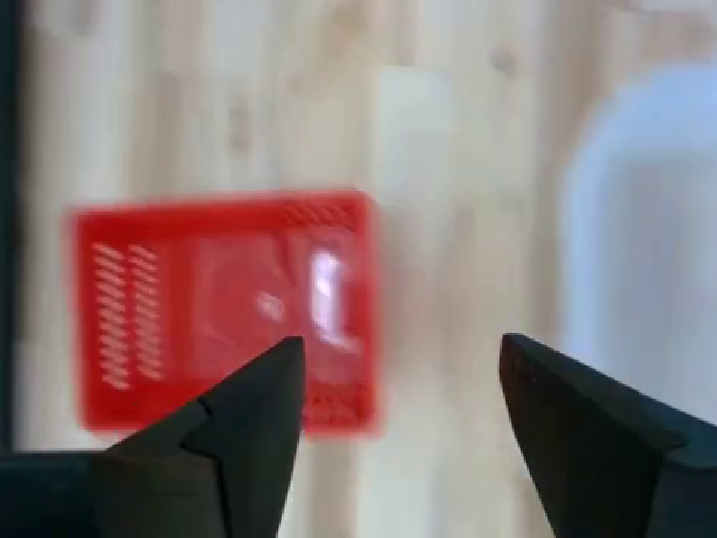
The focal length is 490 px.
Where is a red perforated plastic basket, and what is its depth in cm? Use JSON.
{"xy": [214, 275], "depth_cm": 28.9}
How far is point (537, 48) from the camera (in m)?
0.265
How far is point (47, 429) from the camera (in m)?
0.313
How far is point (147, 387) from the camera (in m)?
0.273
